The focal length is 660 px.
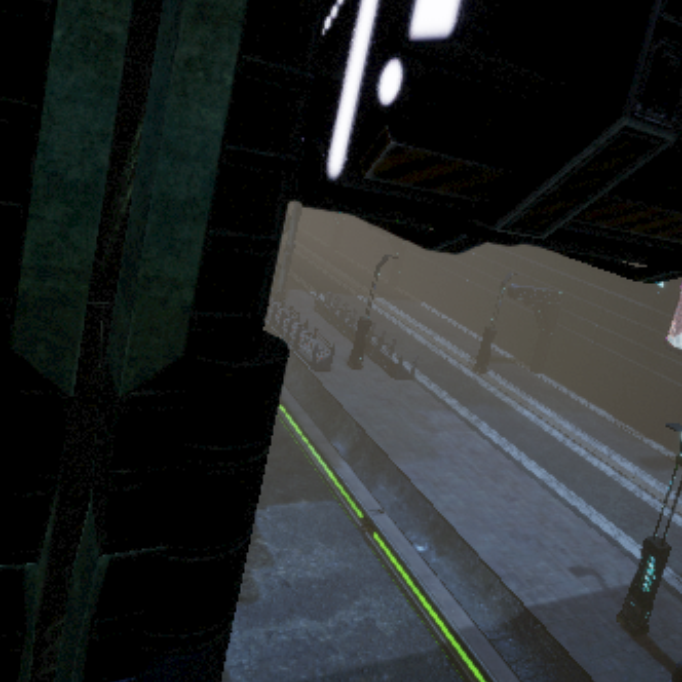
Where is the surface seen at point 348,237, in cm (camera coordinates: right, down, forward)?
(95, -1000, 6154)

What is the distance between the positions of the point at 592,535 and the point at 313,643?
9.92 m

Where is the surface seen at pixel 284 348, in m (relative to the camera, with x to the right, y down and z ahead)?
(-0.18, 0.01, 2.28)

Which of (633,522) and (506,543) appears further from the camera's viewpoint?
(633,522)

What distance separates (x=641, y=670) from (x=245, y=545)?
55.1 feet

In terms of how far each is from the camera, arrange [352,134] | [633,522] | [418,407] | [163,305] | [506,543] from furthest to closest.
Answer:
[418,407]
[633,522]
[506,543]
[352,134]
[163,305]

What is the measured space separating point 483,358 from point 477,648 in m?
20.1

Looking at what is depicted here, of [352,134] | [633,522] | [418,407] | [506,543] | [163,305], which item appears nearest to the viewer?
[163,305]

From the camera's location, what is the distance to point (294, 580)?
1850cm

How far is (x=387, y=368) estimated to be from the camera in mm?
32184

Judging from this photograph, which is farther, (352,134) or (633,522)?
(633,522)

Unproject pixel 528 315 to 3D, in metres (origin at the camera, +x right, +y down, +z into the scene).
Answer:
(11.39, -1.64, 38.34)

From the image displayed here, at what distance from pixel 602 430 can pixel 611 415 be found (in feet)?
8.51

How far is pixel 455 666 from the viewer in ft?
54.0

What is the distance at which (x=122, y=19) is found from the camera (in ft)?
5.36

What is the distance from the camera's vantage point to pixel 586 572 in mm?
19128

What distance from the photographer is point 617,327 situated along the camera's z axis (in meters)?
32.3

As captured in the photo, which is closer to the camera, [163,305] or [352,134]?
[163,305]

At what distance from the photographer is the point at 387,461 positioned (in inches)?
938

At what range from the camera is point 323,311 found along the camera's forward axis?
3932cm

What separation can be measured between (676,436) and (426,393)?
1176cm

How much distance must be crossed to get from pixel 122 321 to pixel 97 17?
0.85 m

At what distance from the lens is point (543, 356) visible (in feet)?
121
